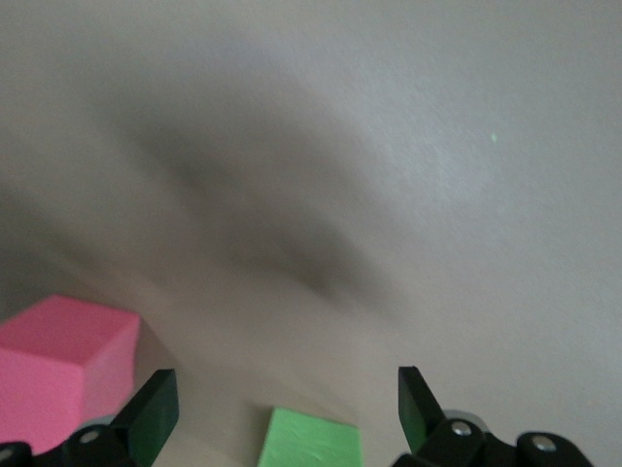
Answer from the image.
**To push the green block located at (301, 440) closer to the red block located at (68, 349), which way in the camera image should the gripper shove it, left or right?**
left

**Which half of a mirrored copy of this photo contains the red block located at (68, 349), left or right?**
right

